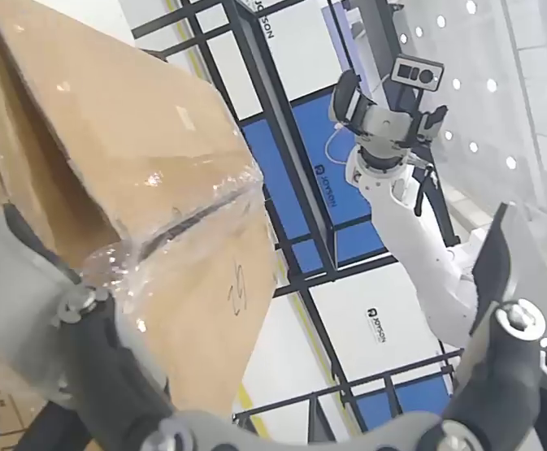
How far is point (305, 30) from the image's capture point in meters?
2.66

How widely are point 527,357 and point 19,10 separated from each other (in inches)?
8.12

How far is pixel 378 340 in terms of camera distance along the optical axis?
3.36m

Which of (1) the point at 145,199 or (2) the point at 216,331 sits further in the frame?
(2) the point at 216,331

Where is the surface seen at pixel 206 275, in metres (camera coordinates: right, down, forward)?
(-0.043, 0.032, 0.261)

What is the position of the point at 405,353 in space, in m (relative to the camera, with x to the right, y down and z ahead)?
(1.145, 1.104, 3.369)

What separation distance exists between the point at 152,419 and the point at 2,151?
126mm

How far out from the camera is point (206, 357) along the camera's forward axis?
23.5 cm

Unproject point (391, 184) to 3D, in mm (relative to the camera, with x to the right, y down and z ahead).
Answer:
(168, -58, 544)

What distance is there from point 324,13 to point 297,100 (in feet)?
2.11

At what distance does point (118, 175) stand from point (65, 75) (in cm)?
4.8

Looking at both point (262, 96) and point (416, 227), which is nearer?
point (416, 227)

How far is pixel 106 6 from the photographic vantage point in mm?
584

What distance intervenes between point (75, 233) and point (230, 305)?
14.7 cm

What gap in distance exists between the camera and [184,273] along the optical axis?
0.759 feet

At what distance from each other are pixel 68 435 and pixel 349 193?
2.94m

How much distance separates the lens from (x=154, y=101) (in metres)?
0.25

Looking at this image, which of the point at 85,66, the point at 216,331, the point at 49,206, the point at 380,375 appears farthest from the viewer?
the point at 380,375

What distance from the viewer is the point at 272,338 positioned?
2.61m

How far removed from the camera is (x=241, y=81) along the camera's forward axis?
291.3 cm

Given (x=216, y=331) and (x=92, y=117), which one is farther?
(x=216, y=331)

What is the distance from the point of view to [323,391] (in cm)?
174.3

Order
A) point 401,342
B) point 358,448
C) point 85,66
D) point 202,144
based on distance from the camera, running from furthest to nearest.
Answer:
point 401,342 → point 202,144 → point 85,66 → point 358,448
